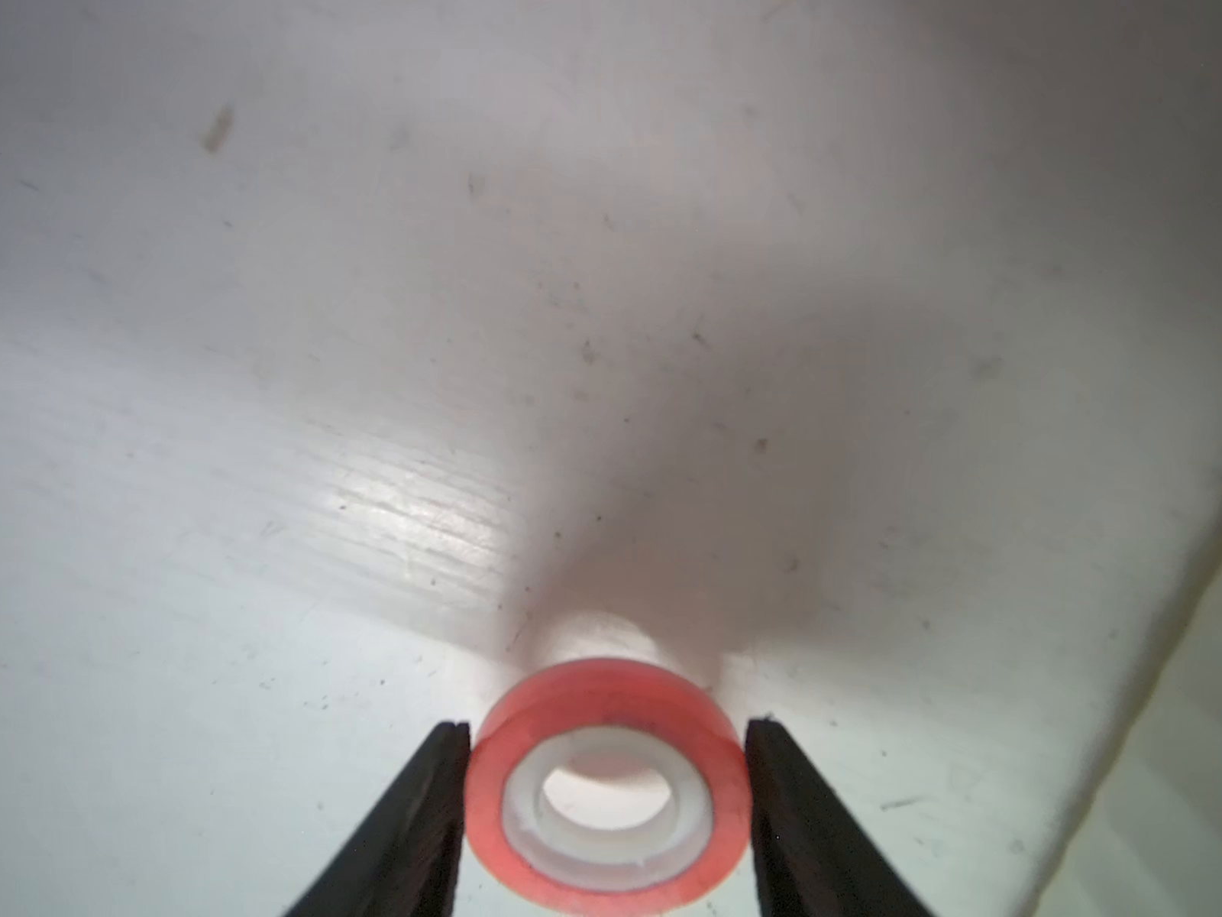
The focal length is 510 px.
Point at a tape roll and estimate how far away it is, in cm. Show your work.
Location: (588, 704)
Opposite edges: (466, 787), (748, 787)
Size in pixels = 748 - 466 = 282 px
True size ~ 4.7 cm
Distance from the camera = focal length * true size / size in pixels = 510 * 4.7 / 282 = 8.5 cm
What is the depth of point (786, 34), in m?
0.077
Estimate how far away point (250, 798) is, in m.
0.122
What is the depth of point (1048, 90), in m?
0.079
